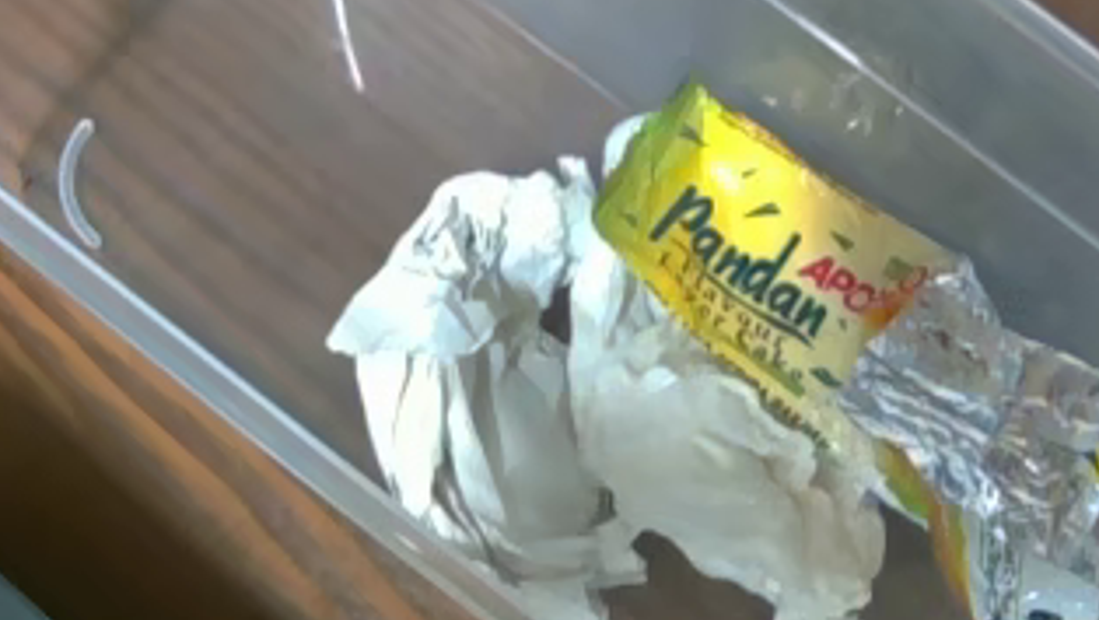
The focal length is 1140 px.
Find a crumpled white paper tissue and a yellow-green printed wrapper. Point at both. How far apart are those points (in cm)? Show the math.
Crumpled white paper tissue: pixel (579, 429), depth ≈ 23.8 cm
Yellow-green printed wrapper: pixel (806, 267), depth ≈ 24.2 cm
Offset across the image ≈ 5.9 cm
Depth offset = 24.2 - 23.8 = 0.4 cm
Straight-line distance = √(offset across the image² + depth offset²) = √(5.9² + 0.4²) = 5.9 cm
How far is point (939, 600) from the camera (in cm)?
26.7
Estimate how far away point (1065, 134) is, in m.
0.21
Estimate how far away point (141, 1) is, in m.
0.27
